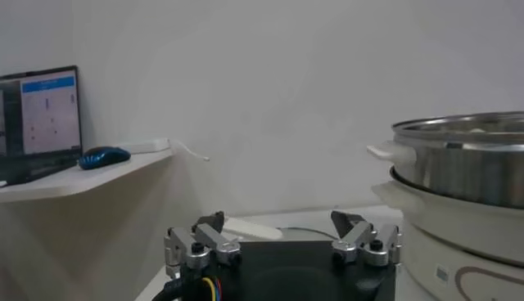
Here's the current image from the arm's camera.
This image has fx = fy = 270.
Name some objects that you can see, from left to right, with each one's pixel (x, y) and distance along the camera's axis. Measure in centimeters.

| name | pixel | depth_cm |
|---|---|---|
| black laptop | [40, 132] | 69.0 |
| blue computer mouse | [96, 157] | 50.0 |
| white power strip | [158, 144] | 63.8 |
| white power strip | [237, 226] | 47.0 |
| white plastic handle | [392, 151] | 35.0 |
| white plastic handle | [396, 197] | 35.4 |
| white electric steamer pot | [457, 183] | 29.0 |

